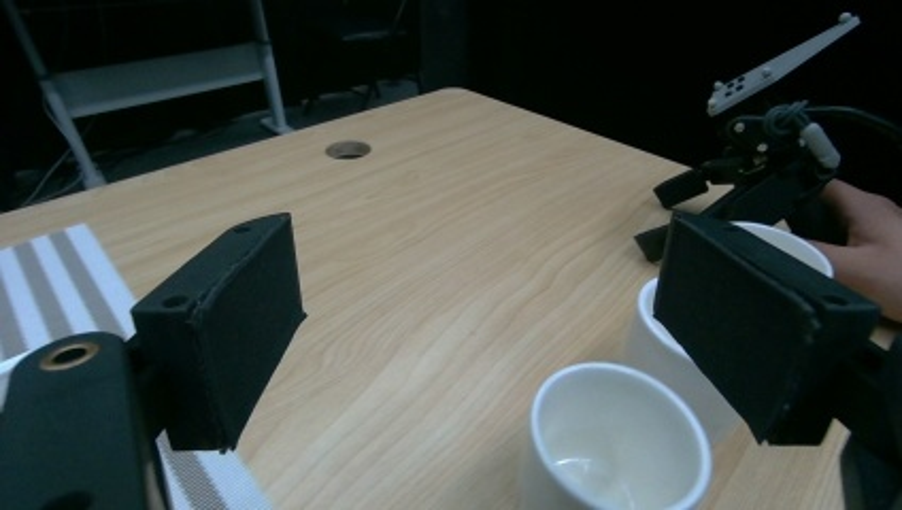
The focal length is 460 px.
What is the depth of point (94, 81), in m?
1.696
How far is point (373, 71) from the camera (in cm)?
253.9
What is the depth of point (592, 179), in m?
0.469
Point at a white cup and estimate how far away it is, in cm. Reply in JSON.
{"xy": [617, 451], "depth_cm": 20.1}
